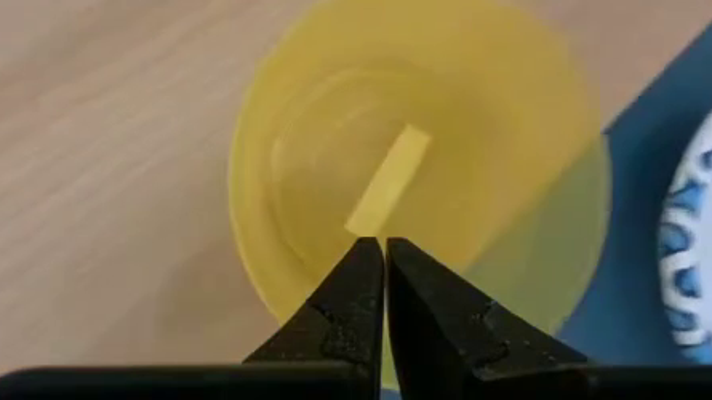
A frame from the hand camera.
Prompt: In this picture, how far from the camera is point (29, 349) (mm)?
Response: 148 mm.

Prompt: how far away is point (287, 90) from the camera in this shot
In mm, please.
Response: 173 mm.

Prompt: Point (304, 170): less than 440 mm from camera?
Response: Yes.

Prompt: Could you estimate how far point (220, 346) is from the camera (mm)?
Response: 167 mm.

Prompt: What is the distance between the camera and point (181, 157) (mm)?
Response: 161 mm.

